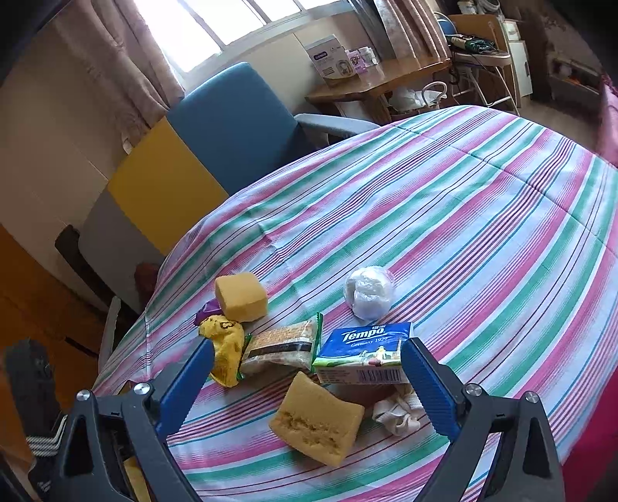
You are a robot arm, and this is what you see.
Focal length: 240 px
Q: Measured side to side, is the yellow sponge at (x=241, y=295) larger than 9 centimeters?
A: no
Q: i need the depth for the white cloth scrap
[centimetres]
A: 13.7 centimeters
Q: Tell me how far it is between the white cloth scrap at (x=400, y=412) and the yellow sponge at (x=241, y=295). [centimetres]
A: 20.3 centimeters
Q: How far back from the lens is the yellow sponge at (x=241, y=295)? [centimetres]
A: 26.5 centimeters
